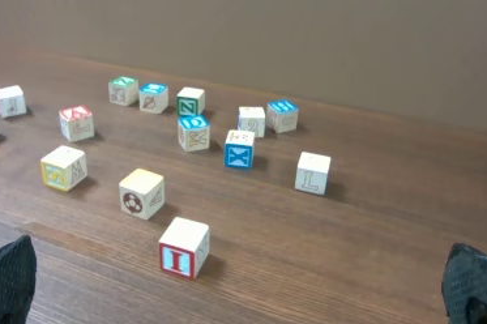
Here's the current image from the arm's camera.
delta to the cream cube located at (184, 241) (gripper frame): left 4.3cm; down 15.2cm; forward 17.6cm
